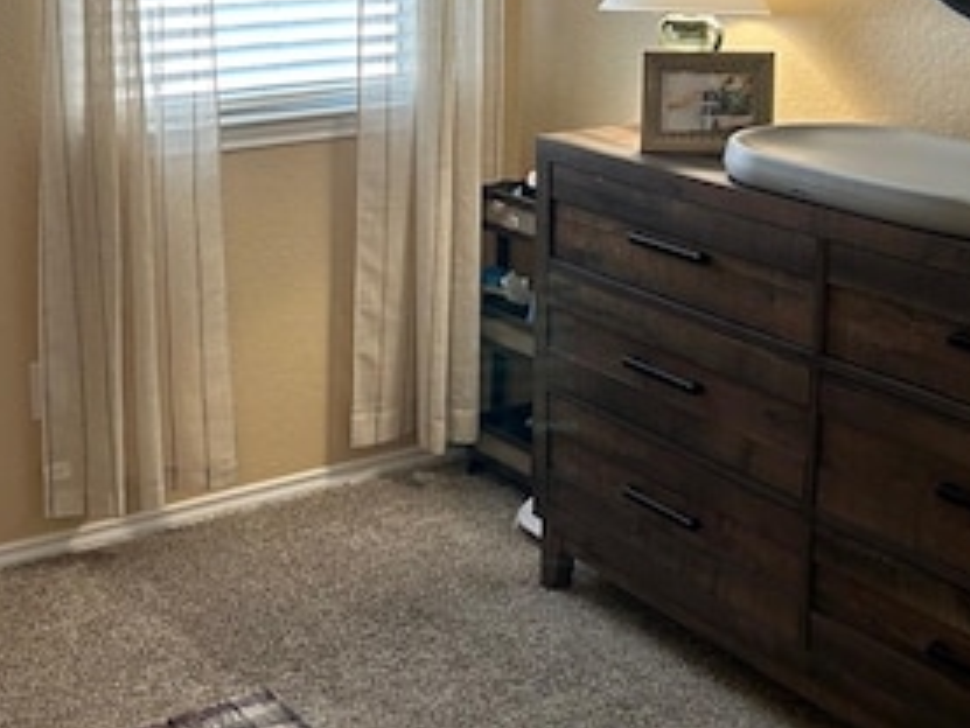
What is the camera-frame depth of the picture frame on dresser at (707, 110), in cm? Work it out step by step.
Edge pixels: (640, 103), (774, 103)
True size parallel to the image plane ≈ 24.1 cm
Apparent size = 774 - 640 = 134 px
Focal length ≈ 1680 px
Depth = focal length * true size / apparent size = 1680 * 24.1 / 134 = 302.1 cm
